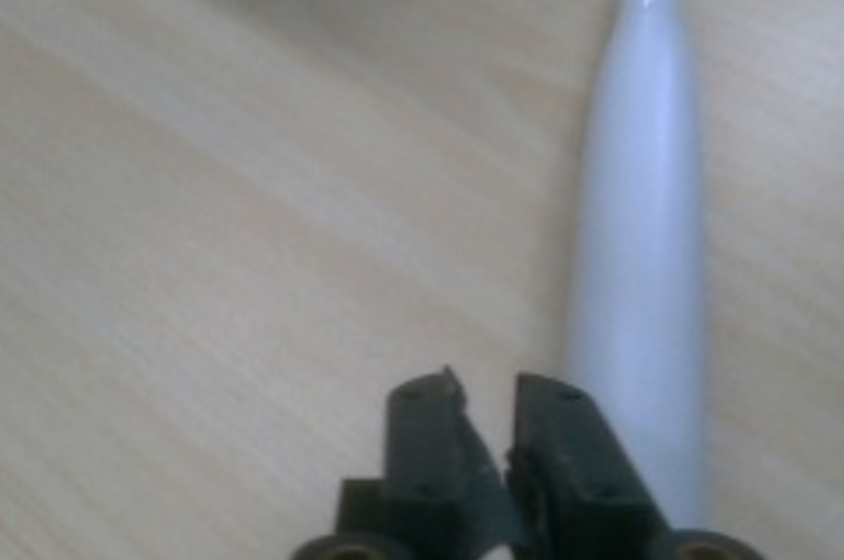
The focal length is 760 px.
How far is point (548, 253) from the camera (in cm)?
16.9
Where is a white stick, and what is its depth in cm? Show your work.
Position in the image: (639, 327)
Edges: (580, 248), (699, 246)
Size in the image = √((699 - 580)² + (248 - 246)²) = 119 px
Actual size ≈ 2.4 cm
Depth = focal length · actual size / size in the image = 760 · 2.4 / 119 = 15.3 cm
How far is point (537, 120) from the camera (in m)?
0.188
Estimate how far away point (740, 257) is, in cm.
16.7
